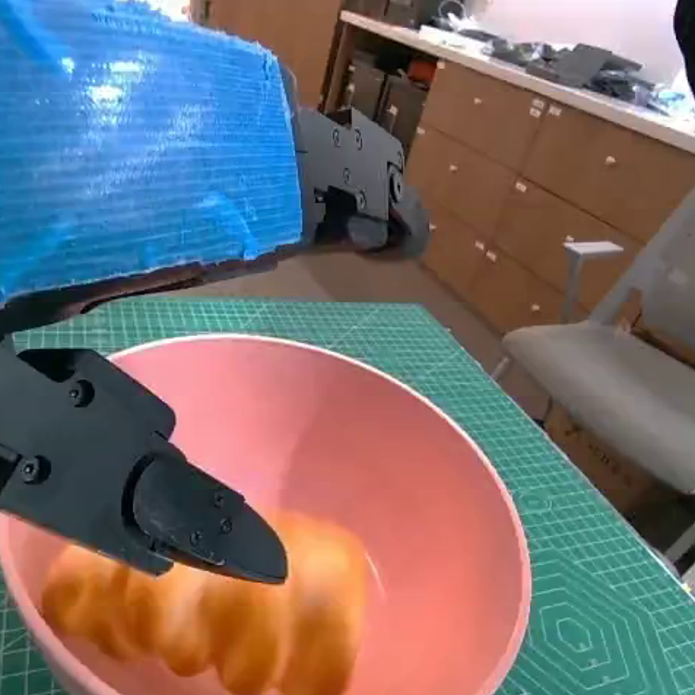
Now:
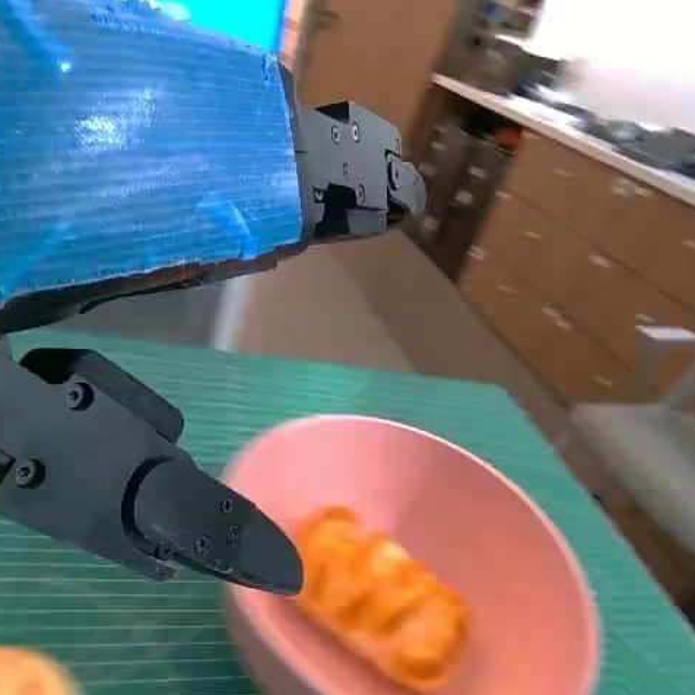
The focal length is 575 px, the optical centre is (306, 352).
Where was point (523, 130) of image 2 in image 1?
[437, 62]
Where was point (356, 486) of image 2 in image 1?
[239, 424]
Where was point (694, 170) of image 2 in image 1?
[604, 85]
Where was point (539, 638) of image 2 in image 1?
[463, 575]
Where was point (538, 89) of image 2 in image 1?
[447, 18]
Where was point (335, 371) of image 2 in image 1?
[230, 305]
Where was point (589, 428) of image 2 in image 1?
[522, 351]
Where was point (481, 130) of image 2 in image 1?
[394, 66]
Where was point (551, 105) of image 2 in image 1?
[461, 34]
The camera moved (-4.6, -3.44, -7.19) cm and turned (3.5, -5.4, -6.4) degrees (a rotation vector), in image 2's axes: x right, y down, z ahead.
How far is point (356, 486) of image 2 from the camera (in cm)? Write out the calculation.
Match in image 1: (239, 424)
Lens distortion: small
Without the rotation = (239, 424) rotated by (-3.5, 5.4, 6.4) degrees = (283, 454)
Parallax in x = 283 − 356 = -73 px
Pixels from centre = 283 − 306 = -23 px
Depth = (focal length × move right − pixels from centre × move ahead) / parallax = (575 × (-4.6) − (-23) × (-7.19)) / (-73) = (-2645 − 165.37) / (-73) = -2810.37 / (-73) = 38.5 cm
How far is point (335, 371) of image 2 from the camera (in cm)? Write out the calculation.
Match in image 1: (230, 305)
Lens distortion: small
Without the rotation = (230, 305) rotated by (-3.5, 5.4, 6.4) degrees = (288, 335)
Parallax in x = 288 − 335 = -47 px
Pixels from centre = 288 − 306 = -18 px
Depth = (focal length × move right − pixels from centre × move ahead) / parallax = (575 × (-4.6) − (-18) × (-7.19)) / (-47) = (-2645 − 129.42) / (-47) = -2774.42 / (-47) = 59.0 cm
